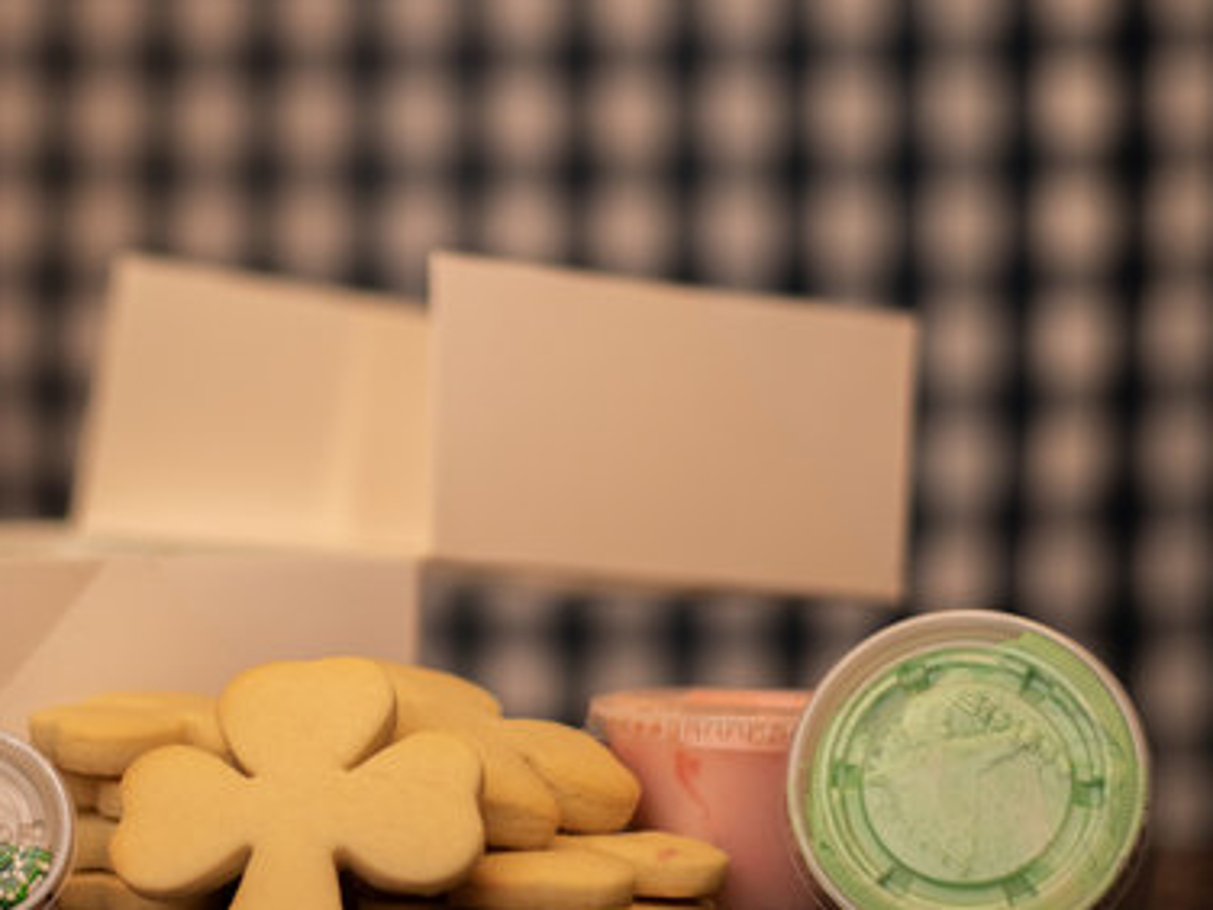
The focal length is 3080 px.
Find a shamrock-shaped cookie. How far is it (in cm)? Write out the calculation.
Position in the image: (301, 808)
Opposite edges: (114, 850), (479, 769)
Apparent size = √((479 - 114)² + (850 - 769)²) = 374 px
True size ≈ 7.6 cm
Distance = focal length × true size / apparent size = 3080 × 7.6 / 374 = 62.6 cm
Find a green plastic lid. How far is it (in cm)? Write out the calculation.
Position in the image: (969, 788)
Opposite edges: (791, 814), (1146, 763)
Apparent size = √((1146 - 791)² + (814 - 763)²) = 359 px
True size ≈ 7.4 cm
Distance = focal length × true size / apparent size = 3080 × 7.4 / 359 = 63.5 cm
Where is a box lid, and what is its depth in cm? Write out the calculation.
Position in the image: (508, 424)
Opposite edges: (95, 398), (908, 450)
Apparent size = √((908 - 95)² + (450 - 398)²) = 815 px
True size ≈ 21.7 cm
Distance = focal length × true size / apparent size = 3080 × 21.7 / 815 = 82.0 cm
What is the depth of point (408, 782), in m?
0.634
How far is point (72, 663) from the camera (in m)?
0.722
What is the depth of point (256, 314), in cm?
92.6
